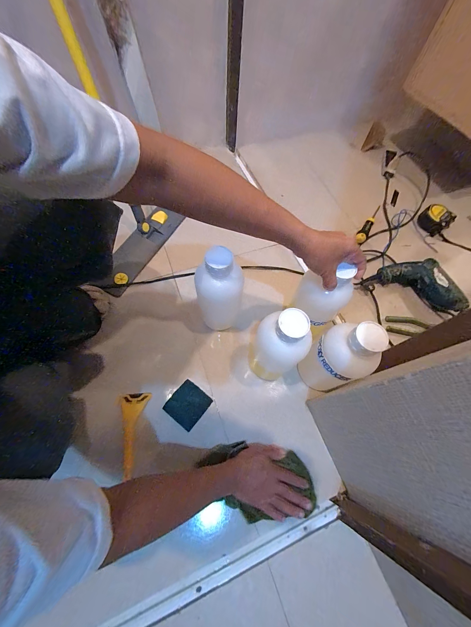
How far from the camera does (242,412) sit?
0.512m

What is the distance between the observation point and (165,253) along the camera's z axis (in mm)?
674

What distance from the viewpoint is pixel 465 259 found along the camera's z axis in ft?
2.556

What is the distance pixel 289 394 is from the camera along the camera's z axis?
533 millimetres

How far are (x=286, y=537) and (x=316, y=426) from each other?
0.660 ft

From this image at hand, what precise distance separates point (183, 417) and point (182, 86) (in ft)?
3.524

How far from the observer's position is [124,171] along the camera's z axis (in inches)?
9.20

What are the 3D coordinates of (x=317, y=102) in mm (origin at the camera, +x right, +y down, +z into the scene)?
(352, -914, 1047)

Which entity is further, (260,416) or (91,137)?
(260,416)

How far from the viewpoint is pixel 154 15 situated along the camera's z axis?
694 mm

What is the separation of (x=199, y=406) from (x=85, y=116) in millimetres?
478

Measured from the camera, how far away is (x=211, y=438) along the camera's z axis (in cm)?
48.5

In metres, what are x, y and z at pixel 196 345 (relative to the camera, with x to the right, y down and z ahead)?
(-0.093, 0.074, 0.571)

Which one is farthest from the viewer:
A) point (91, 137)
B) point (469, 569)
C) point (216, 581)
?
point (216, 581)

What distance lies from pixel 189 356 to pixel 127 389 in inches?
5.73

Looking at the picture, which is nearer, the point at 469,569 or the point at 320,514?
the point at 469,569

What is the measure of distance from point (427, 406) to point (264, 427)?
0.330 meters

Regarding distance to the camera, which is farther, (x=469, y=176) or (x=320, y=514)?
(x=469, y=176)

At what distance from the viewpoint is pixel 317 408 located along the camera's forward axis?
1.613ft

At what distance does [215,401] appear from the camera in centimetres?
51.6

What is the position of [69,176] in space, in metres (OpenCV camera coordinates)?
(-0.141, -0.117, 0.206)

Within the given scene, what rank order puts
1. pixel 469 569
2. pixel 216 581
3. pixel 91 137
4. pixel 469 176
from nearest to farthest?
pixel 91 137 < pixel 469 569 < pixel 216 581 < pixel 469 176

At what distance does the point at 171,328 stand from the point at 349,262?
0.411 meters
